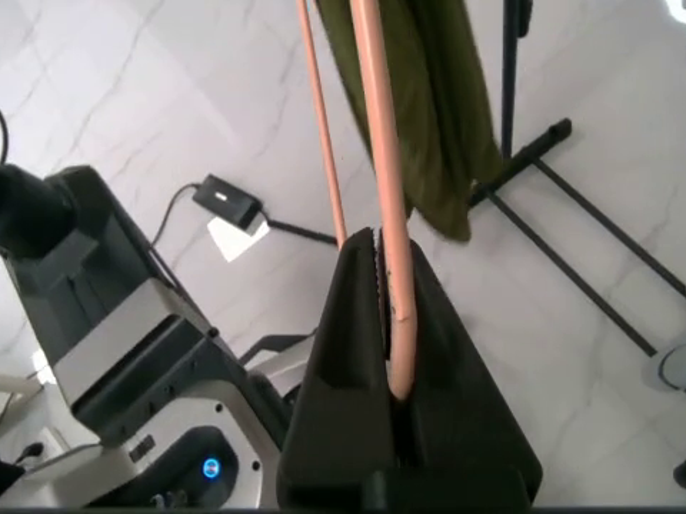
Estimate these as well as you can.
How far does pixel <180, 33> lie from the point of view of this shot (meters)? It's about 1.720 meters away.
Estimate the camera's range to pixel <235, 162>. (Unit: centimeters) About 144.6 centimeters from the camera.
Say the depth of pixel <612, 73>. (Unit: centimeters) Around 120.5 centimeters.
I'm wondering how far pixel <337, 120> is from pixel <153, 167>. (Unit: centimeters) I'd say 64.1 centimeters.
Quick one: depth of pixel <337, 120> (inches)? Somewhere near 54.8 inches.
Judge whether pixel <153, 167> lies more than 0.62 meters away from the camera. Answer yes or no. yes
